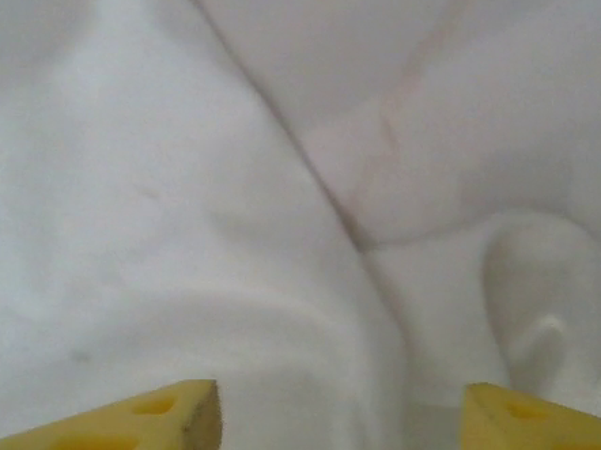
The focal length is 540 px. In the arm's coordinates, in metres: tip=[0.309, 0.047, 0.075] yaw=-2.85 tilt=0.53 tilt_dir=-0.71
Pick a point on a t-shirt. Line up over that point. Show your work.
T-shirt: pixel (173, 257)
Spot straight below the gripper: (401, 333)
Error right in the image ~ -0.074 m
Error up in the image ~ 0.019 m
Image right, in the arm's axes = (cos(yaw), sin(yaw)) = (cos(-2.85), sin(-2.85)) = (-0.958, -0.287)
Image up, in the arm's axes = (-sin(yaw), cos(yaw)) = (0.287, -0.958)
Move = error right * image right + error up * image up = -0.074 * (-0.958, -0.287) + 0.019 * (0.287, -0.958) = (0.076, 0.003) m
New position = tip + move = (0.309, 0.047) + (0.076, 0.003) = (0.385, 0.050) m
Distance to move = sqrt(0.076**2 + 0.003**2) = 0.076 m
Lined up before the move (within 0.02 m)? 0.076 >= 0.02, so no
